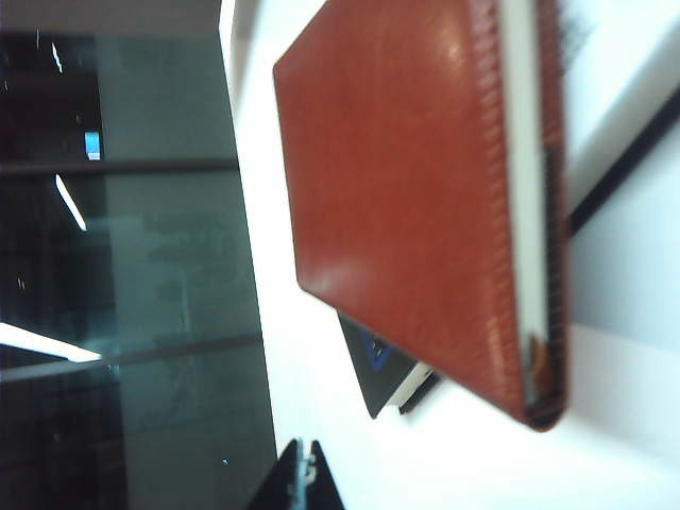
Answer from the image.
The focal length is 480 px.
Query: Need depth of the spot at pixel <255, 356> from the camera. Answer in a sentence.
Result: The distance from the camera to the spot at pixel <255, 356> is 9.8 ft.
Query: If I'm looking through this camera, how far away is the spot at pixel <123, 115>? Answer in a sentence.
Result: Measured from the camera, the spot at pixel <123, 115> is 9.9 ft away.
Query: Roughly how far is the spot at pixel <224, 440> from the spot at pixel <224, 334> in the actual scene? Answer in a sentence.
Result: distance from the spot at pixel <224, 440> to the spot at pixel <224, 334> is roughly 2.0 ft
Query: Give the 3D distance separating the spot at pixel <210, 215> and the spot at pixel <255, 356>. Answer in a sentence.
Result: Measured point to point, the spot at pixel <210, 215> and the spot at pixel <255, 356> are 3.0 ft apart.
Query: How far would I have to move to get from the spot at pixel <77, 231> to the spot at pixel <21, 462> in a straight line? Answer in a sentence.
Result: Going straight from the spot at pixel <77, 231> to the spot at pixel <21, 462> covers 4.3 ft.
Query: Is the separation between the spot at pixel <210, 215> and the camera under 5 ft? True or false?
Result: false
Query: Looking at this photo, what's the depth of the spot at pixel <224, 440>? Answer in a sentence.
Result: The image puts the spot at pixel <224, 440> at a depth of 9.4 ft.
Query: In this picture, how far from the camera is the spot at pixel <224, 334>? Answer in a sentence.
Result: Relative to the camera, the spot at pixel <224, 334> sits at a depth of 9.7 ft.
